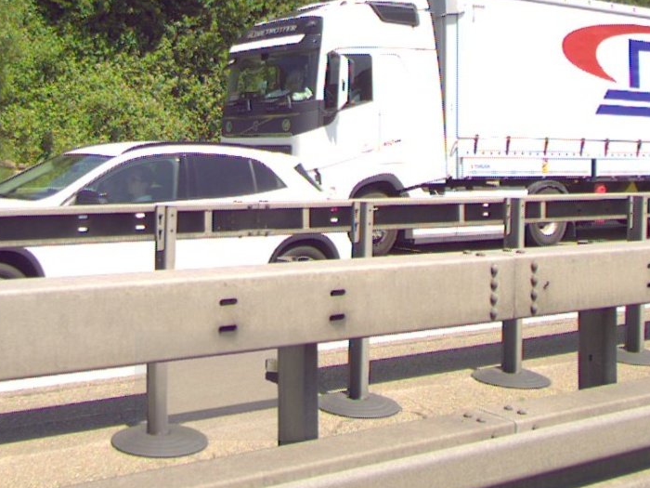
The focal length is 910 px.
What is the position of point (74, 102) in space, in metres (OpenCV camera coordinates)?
(-7.55, -4.05, 26.62)

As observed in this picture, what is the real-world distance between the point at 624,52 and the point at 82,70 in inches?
638

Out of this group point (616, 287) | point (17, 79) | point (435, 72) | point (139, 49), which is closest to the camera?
point (616, 287)

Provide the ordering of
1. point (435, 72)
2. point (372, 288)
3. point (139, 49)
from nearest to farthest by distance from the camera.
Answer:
1. point (372, 288)
2. point (435, 72)
3. point (139, 49)

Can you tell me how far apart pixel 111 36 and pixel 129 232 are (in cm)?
2512

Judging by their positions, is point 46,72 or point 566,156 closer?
point 566,156

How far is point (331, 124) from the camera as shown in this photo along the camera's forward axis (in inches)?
561

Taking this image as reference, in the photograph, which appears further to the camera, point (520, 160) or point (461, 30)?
point (520, 160)

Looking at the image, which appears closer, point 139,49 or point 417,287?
point 417,287

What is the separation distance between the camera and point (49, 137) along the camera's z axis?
25.3 metres

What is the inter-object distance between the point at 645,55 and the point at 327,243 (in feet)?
39.0

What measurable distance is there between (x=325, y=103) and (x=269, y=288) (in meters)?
9.44

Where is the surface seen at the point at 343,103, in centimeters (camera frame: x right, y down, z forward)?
(25, -207, 1403)

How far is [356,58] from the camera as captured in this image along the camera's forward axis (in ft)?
53.0

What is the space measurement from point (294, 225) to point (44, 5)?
2697 cm

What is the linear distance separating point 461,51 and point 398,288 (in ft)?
30.9

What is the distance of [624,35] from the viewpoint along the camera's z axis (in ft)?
56.6

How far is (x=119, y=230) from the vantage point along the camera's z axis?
4.66 meters

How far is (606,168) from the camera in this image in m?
17.3

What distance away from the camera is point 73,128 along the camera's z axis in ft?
82.7

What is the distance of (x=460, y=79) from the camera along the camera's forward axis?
14.7m

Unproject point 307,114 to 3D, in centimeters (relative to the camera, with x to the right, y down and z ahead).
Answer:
(-30, -200, 1480)

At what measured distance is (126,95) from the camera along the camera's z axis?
2621 centimetres
